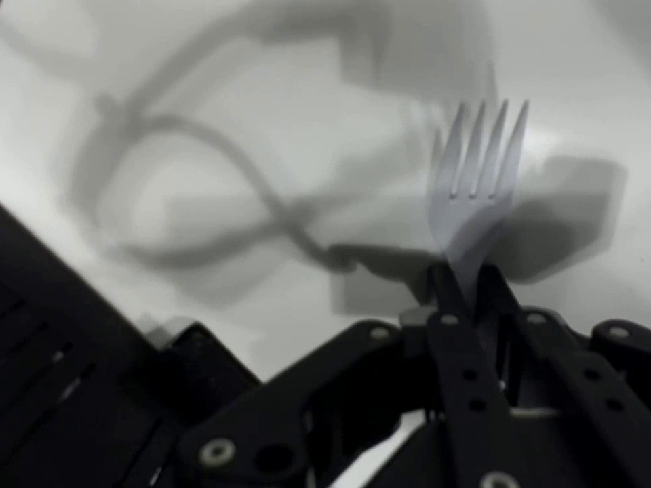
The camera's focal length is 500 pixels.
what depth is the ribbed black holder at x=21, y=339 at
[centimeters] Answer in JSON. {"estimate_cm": 16.4}
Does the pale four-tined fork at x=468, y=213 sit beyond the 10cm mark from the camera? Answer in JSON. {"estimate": true}
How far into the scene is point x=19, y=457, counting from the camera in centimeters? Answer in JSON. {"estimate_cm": 14.5}
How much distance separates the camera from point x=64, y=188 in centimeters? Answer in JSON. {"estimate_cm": 18.0}
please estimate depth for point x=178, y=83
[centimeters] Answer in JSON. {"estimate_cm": 15.9}
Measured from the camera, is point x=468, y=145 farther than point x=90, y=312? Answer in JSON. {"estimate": false}
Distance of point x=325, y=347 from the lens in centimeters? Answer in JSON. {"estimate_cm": 11.6}
